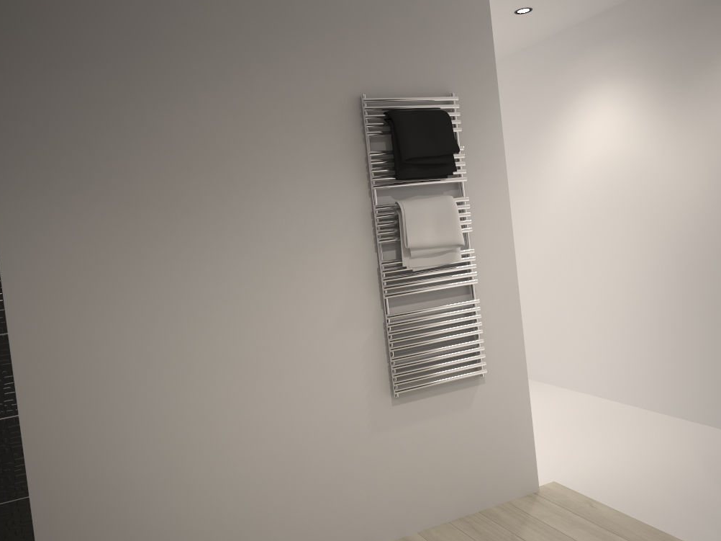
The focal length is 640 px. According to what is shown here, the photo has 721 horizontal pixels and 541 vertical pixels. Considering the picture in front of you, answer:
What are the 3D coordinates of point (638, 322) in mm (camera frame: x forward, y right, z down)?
(4056, 1762, 327)

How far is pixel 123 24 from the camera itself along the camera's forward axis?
229 cm

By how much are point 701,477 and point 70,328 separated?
2867 mm

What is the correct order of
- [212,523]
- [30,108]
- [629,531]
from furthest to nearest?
[629,531] → [212,523] → [30,108]

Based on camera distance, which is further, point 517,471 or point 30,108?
point 517,471

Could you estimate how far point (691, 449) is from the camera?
3394 millimetres

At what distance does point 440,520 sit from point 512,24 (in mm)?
2980

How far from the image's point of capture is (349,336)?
267 centimetres

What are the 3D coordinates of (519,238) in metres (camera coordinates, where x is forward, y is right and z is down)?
(5.01, 1.25, -0.25)

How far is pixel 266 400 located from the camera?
2.53m

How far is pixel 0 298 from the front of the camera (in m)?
2.14

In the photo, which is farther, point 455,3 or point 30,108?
point 455,3

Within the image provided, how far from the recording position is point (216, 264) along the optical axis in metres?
2.44

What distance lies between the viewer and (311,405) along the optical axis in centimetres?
261

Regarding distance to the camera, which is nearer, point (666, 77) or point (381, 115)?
point (381, 115)

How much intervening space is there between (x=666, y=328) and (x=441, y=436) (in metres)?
1.84

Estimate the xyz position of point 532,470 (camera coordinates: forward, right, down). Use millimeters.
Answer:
(3078, 819, 951)

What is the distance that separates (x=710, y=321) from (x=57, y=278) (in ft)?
10.9

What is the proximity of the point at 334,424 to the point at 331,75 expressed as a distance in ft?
4.73

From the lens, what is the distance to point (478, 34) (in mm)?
2917

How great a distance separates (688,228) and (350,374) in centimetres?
224

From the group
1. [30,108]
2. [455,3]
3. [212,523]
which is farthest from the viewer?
[455,3]

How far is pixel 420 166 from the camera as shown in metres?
2.71
